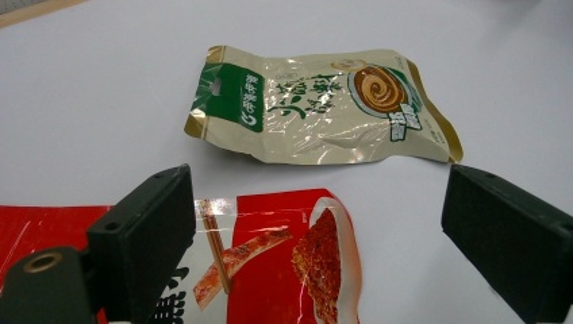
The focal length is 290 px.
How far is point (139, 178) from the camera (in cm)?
18.7
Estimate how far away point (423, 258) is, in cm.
15.7
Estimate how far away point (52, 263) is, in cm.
5.8
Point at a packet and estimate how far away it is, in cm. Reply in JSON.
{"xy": [329, 108], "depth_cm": 21.0}
